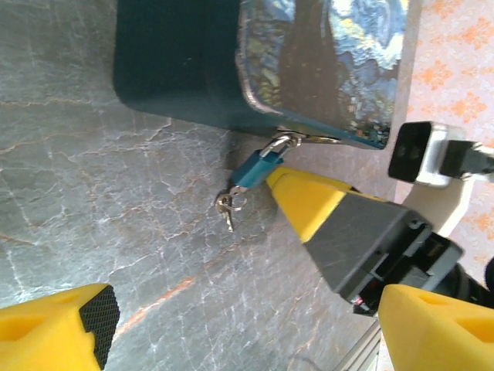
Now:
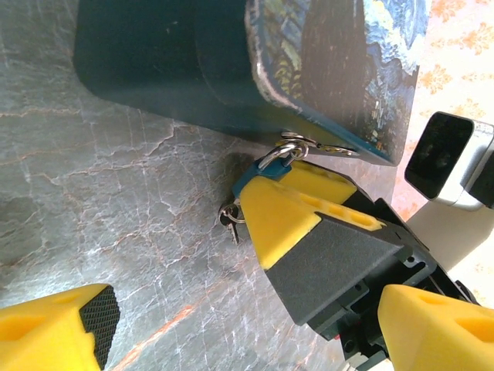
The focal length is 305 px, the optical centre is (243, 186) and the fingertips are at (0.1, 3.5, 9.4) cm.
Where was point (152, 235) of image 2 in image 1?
[154, 210]
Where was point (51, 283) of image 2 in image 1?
[69, 244]
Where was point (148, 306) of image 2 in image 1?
[152, 273]
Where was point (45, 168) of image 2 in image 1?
[64, 148]
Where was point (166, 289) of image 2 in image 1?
[167, 260]
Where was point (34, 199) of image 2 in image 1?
[55, 173]
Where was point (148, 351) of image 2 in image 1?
[153, 314]
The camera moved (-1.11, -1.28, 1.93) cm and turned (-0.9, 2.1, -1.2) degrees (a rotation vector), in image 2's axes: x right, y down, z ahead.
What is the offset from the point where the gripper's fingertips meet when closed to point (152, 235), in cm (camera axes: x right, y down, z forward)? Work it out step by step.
Match in image 1: (154, 210)
Lens distortion: small
With the camera's turn undone = (154, 210) rotated by (0.9, -2.1, 1.2) degrees = (141, 203)
Shift in y = 203 - 235 = -32 px
Pixels from centre = 203 - 186 = 17 px
Depth = (focal length * move down - pixels from centre * move ahead) / shift = (305 * (-1.28) - 17 * 1.93) / (-32) = (-390.4 - 32.81) / (-32) = -423.21 / (-32) = 13.2 cm
Right of the camera = (x - centre x) * depth / focal length = (152 - 243) * 13.2 / 305 = -3.9 cm
Down from the camera = (y - centre y) * depth / focal length = (235 - 186) * 13.2 / 305 = 2.1 cm
From the fingertips = (right, down, depth) - fingertips = (-3.9, 2.1, 13.2) - (0.1, 3.5, 9.4) = (-4.0, -1.4, 3.8) cm
Between the fingers? no
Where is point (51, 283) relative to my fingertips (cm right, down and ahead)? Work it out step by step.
Match in image 1: (69, 244)
Lens distortion: small
With the camera's turn undone = (69, 244) rotated by (0.9, -2.1, 1.2) degrees = (53, 236)
Shift in y = 236 - 283 = -47 px
Pixels from centre = 236 - 186 = 50 px
Depth = (focal length * move down - pixels from centre * move ahead) / shift = (305 * (-1.28) - 50 * 1.93) / (-47) = (-390.4 - 96.5) / (-47) = -486.9 / (-47) = 10.4 cm
Right of the camera = (x - centre x) * depth / focal length = (51 - 243) * 10.4 / 305 = -6.5 cm
Down from the camera = (y - centre y) * depth / focal length = (283 - 186) * 10.4 / 305 = 3.3 cm
From the fingertips = (right, down, depth) - fingertips = (-6.5, 3.3, 10.4) - (0.1, 3.5, 9.4) = (-6.6, -0.2, 1.0) cm
Between the fingers? no
